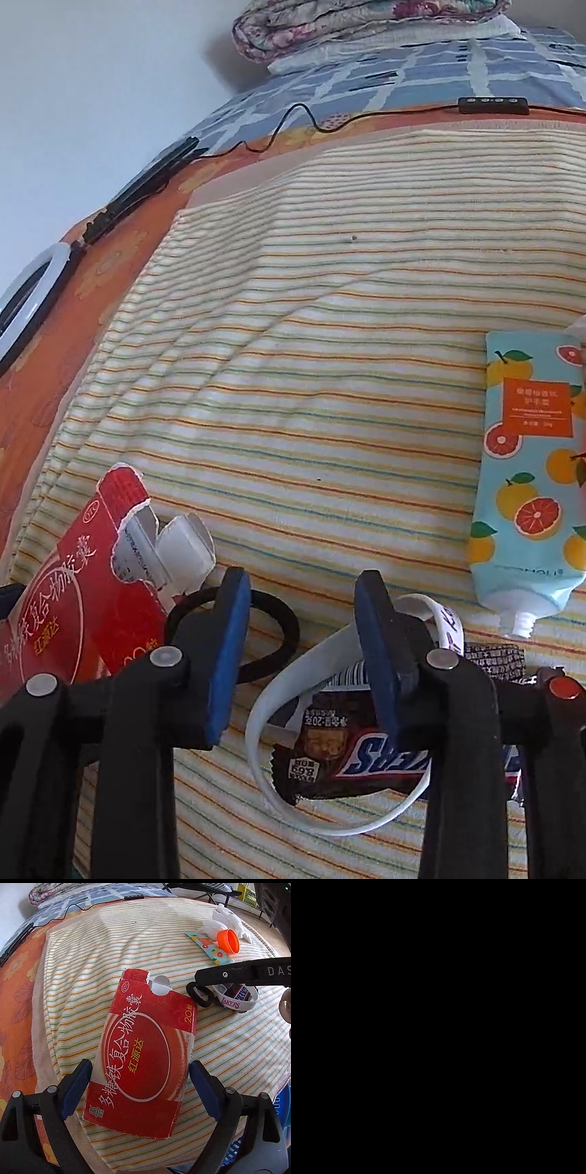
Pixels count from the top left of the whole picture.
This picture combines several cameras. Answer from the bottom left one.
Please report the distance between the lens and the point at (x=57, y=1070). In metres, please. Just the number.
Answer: 0.11
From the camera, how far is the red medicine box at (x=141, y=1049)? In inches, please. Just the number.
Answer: 4
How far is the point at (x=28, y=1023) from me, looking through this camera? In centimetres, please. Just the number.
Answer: 15
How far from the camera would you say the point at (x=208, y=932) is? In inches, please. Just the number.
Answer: 7
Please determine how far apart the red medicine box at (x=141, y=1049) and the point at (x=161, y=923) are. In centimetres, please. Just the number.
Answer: 24
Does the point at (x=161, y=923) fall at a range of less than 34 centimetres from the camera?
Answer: yes
